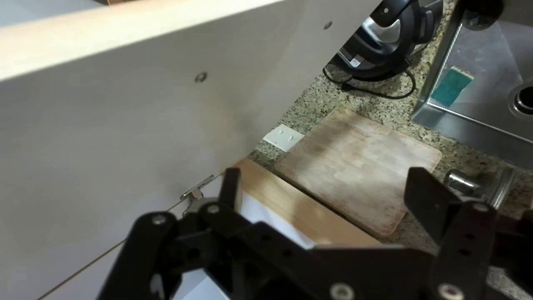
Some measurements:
Give me the width of the green sponge located at [452, 87], please.
7.2 cm
The granite countertop located at [402, 114] to the green sponge located at [452, 87], how far?
18.1 cm
